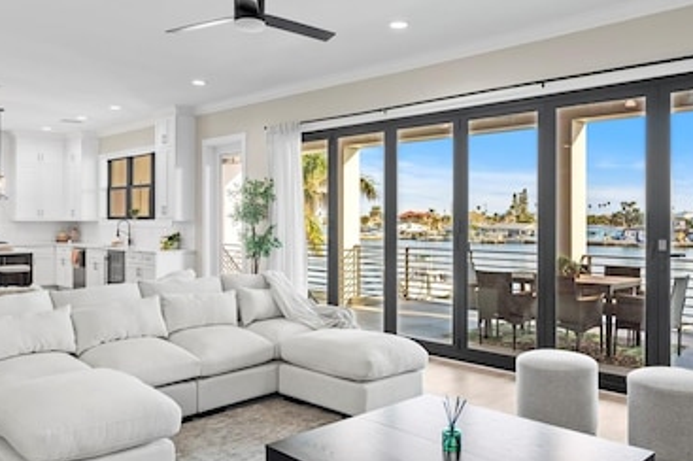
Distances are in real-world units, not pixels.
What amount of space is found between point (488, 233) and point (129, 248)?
5.87 metres

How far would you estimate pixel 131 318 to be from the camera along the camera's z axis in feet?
14.3

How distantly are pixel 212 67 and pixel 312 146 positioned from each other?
1410mm

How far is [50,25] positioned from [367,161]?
3.14 meters

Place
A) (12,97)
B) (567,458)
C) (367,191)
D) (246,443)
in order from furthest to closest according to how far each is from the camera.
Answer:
(12,97), (367,191), (246,443), (567,458)

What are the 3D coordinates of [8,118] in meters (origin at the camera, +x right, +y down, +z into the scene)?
(-4.97, -1.66, 9.45)

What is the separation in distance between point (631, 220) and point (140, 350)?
3529mm

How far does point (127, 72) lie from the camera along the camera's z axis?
6609mm

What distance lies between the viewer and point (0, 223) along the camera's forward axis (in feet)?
36.4

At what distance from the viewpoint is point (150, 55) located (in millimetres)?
5917

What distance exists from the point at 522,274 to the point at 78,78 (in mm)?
4996

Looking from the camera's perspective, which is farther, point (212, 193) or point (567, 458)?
point (212, 193)

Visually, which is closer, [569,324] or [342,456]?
[342,456]

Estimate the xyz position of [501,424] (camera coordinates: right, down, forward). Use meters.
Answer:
(0.71, 0.88, 2.93)

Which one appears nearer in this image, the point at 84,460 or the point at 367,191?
the point at 84,460

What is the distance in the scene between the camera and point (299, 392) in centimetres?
443

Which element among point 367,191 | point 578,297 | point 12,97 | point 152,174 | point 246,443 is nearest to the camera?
point 246,443

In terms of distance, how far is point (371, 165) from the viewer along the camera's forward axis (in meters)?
6.58

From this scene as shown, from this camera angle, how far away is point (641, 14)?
4.42 metres

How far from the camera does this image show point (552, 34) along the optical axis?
16.2 feet

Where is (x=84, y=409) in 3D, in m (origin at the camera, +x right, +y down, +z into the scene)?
(-1.14, 0.78, 2.82)

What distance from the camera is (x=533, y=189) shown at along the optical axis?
5249 millimetres

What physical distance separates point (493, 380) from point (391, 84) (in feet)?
9.65
